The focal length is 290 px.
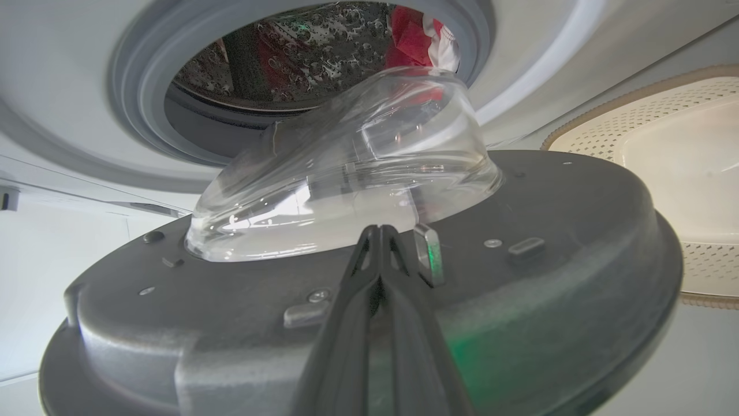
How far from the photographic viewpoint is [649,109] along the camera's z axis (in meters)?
0.28

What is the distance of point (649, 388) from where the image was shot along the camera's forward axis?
1.428 feet

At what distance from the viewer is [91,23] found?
128 mm

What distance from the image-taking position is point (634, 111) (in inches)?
11.41

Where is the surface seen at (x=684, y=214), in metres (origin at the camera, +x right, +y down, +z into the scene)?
(0.412, -0.022, 0.352)

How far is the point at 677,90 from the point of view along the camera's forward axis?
24.4 centimetres

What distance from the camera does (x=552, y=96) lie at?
306 mm

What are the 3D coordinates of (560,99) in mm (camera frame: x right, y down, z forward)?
(218, -150, 316)

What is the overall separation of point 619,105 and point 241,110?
1.457ft

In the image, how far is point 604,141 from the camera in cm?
33.6

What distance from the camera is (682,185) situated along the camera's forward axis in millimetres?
350

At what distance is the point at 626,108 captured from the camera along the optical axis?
0.949ft

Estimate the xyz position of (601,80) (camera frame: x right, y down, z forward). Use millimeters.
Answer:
(236, -153, 278)
